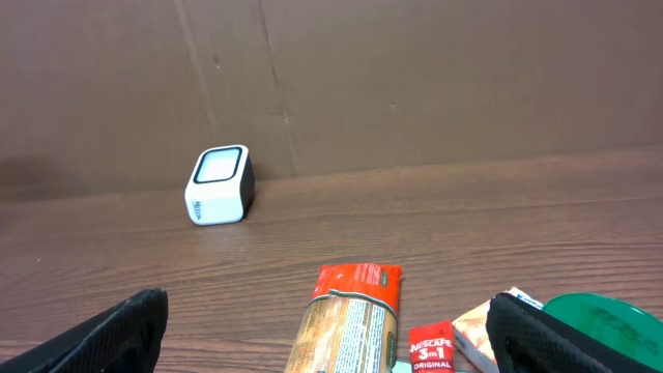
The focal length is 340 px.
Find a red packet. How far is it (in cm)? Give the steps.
Location: (431, 337)
Edges: (410, 346), (452, 346)
Size in the image = 452 − 410 = 42 px
Actual size ≈ 3.0 cm
Distance from the camera = focal length × actual size / size in the image = 340 × 3.0 / 42 = 24.3 cm
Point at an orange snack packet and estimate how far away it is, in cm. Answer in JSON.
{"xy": [346, 336], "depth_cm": 25.9}
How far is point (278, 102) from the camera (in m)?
0.599
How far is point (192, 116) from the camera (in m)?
0.634
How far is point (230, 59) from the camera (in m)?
0.577
